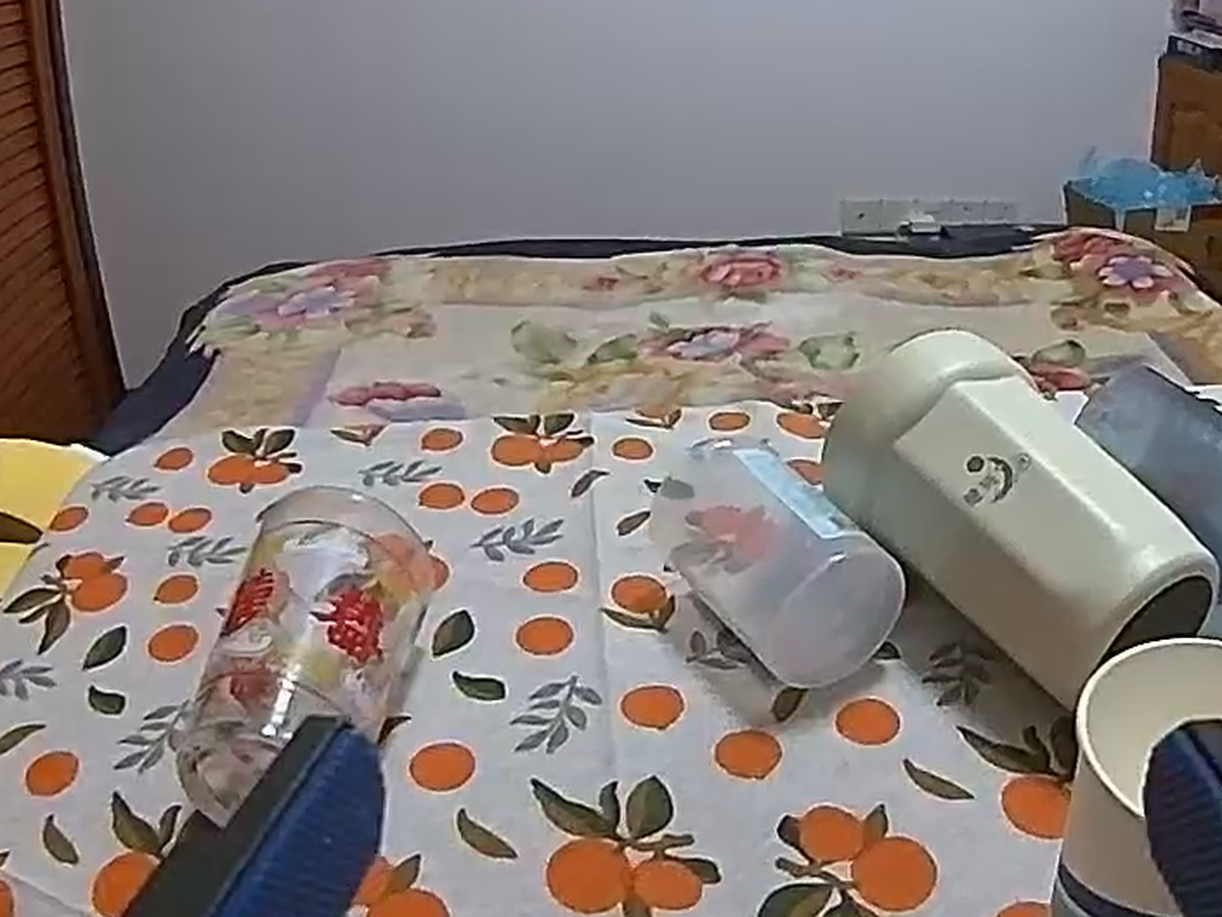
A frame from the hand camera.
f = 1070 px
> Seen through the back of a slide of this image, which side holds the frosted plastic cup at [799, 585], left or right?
Left
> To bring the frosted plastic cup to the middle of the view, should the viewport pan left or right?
Right
